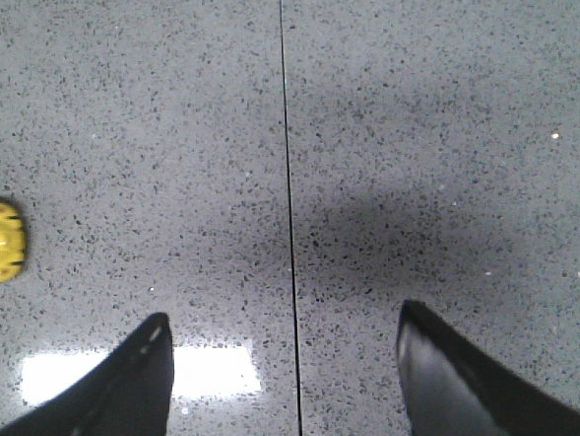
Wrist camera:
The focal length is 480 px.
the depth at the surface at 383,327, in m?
The depth is 0.276 m.
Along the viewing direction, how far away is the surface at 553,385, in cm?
The camera is 27.7 cm from the surface at 553,385.
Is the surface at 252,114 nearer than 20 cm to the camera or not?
No
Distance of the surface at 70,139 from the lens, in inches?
Looks like 10.9 in.
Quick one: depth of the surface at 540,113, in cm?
I'd say 29.1 cm.
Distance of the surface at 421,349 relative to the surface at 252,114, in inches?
Just about 8.3 in.
